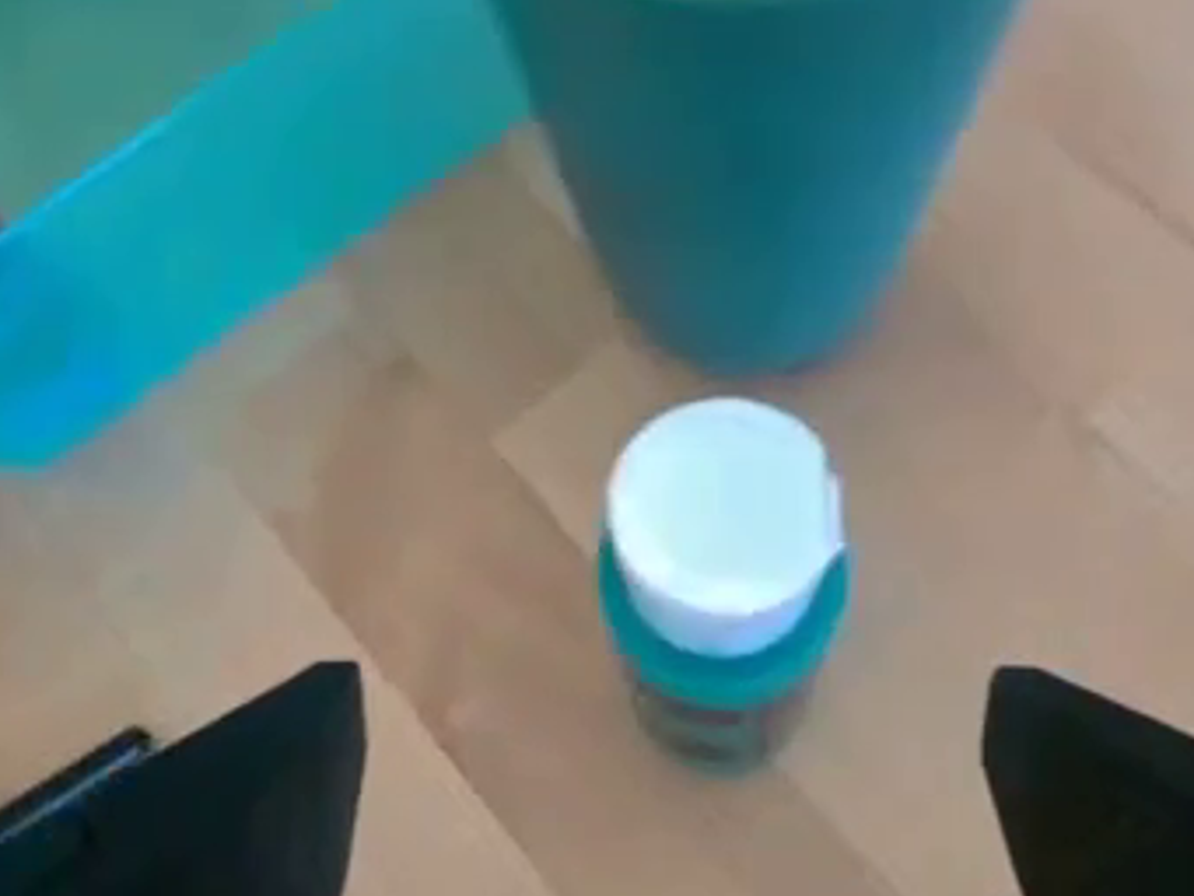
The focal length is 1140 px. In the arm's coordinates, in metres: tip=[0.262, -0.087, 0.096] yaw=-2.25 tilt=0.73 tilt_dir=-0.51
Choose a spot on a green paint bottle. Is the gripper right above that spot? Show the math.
Green paint bottle: pixel (716, 565)
Going straight down, the gripper lands at: (723, 829)
Offset right in the image: about 0.002 m
Offset up in the image: about 0.020 m
Image right, in the arm's axes = (cos(yaw), sin(yaw)) = (cos(-2.25), sin(-2.25)) = (-0.628, -0.778)
Image up, in the arm's axes = (-sin(yaw), cos(yaw)) = (0.778, -0.628)
Move = offset right * image right + offset up * image up = 0.002 * (-0.628, -0.778) + 0.020 * (0.778, -0.628) = (0.014, -0.014) m
New position = tip + move = (0.262, -0.087) + (0.014, -0.014) = (0.276, -0.101) m
Distance to move = sqrt(0.014^2 + (-0.014)^2) = 0.01980 m
Lined up (within 0.02 m)? 0.01980 < 0.02, so yes
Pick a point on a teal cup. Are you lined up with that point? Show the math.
Teal cup: pixel (744, 110)
Going straight down, the gripper lands at: (723, 829)
Offset right in the image: about 0.008 m
Offset up in the image: about 0.080 m
Image right, in the arm's axes = (cos(yaw), sin(yaw)) = (cos(-2.25), sin(-2.25)) = (-0.628, -0.778)
Image up, in the arm's axes = (-sin(yaw), cos(yaw)) = (0.778, -0.628)
Move = offset right * image right + offset up * image up = 0.008 * (-0.628, -0.778) + 0.080 * (0.778, -0.628) = (0.057, -0.056) m
New position = tip + move = (0.262, -0.087) + (0.057, -0.056) = (0.319, -0.143) m
Distance to move = sqrt(0.057^2 + (-0.056)^2) = 0.080 m
Lined up (within 0.02 m)? 0.080 >= 0.02, so no
